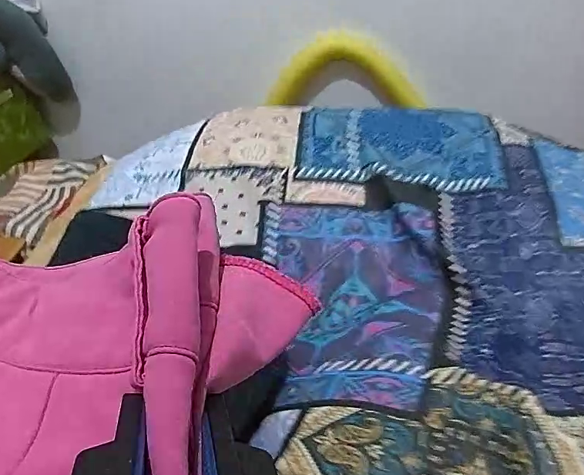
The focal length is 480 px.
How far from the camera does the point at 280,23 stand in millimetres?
1192

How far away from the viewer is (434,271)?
0.428m

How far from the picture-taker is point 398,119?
605mm

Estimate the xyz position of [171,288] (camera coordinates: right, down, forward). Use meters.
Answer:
(-0.030, 0.012, 0.115)

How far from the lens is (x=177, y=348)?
106 mm

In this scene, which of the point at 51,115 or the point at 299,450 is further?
the point at 51,115

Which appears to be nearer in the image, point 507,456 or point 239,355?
point 239,355

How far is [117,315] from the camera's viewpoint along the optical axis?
133mm

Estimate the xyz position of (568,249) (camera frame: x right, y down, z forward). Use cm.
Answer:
(26.7, 0.2, 39.9)

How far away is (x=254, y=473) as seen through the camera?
0.262 feet

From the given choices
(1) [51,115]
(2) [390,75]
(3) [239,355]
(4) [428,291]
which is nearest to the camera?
(3) [239,355]

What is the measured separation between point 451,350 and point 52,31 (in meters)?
1.483

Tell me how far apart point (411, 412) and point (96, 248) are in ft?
0.837

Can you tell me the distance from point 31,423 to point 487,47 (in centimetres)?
129.2

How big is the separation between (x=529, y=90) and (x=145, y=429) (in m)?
1.339

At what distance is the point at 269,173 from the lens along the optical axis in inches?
21.05

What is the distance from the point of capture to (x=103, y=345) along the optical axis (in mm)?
128

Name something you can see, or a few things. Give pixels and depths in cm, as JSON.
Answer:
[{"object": "blue patchwork quilt", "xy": [528, 324], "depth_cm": 37.3}]
